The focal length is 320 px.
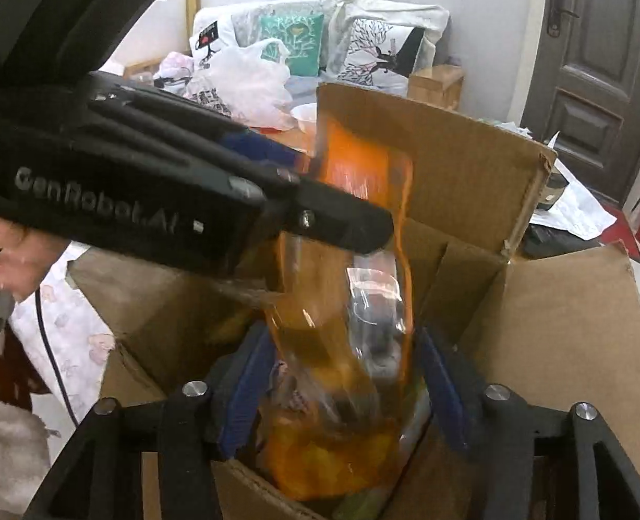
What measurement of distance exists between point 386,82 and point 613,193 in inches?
64.23

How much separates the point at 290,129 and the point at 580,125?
5.954ft

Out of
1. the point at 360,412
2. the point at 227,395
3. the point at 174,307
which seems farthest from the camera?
the point at 174,307

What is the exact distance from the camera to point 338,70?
1464 mm

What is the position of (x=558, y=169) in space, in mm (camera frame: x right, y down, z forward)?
(361, -136, 374)

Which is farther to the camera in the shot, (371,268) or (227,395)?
(371,268)

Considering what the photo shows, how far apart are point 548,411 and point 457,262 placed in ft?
0.412

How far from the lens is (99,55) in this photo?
73 mm

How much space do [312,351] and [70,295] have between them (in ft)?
1.015

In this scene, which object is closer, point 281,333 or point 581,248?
point 281,333

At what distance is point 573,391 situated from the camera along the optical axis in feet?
0.230

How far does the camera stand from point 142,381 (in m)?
0.106

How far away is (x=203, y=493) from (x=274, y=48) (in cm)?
61.8

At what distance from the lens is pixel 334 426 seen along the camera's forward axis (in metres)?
0.120

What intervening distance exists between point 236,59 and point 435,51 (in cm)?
120.5

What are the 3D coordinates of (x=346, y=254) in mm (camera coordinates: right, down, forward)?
(10, -2, 129)

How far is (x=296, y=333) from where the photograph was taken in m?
0.123

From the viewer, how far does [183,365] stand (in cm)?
15.3

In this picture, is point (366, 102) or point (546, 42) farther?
point (546, 42)

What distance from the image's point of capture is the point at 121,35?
76 mm

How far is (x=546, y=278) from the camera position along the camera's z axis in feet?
0.387

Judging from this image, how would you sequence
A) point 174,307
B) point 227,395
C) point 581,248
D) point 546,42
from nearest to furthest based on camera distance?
point 227,395
point 174,307
point 581,248
point 546,42

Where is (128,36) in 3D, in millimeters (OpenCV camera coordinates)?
(-1333, -1474, 1478)
